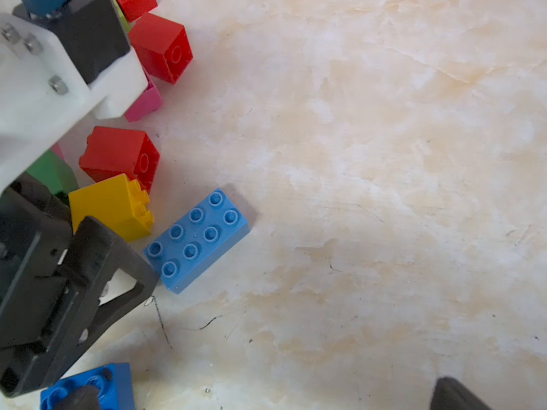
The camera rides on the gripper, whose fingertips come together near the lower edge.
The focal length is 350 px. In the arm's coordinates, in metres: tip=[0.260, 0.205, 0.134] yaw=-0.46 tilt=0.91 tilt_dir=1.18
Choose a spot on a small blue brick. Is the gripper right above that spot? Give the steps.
Small blue brick: at (184, 251)
Going straight down, the gripper lands at: (286, 392)
Offset right in the picture ≈ -0.061 m
Offset up in the picture ≈ 0.074 m
Picture right, in the arm's axes = (cos(yaw), sin(yaw)) = (cos(-0.46), sin(-0.46)) = (0.896, -0.444)
Picture up, in the arm's axes = (-sin(yaw), cos(yaw)) = (0.444, 0.896)
Move = offset right × picture right + offset up × picture up = -0.061 × (0.896, -0.444) + 0.074 × (0.444, 0.896) = (-0.022, 0.093) m
Goal = tip + move = (0.260, 0.205) + (-0.022, 0.093) = (0.238, 0.298) m
Distance to move = √((-0.022)² + 0.093²) = 0.096 m
Lined up (within 0.02 m)? 0.096 ≥ 0.02, so no
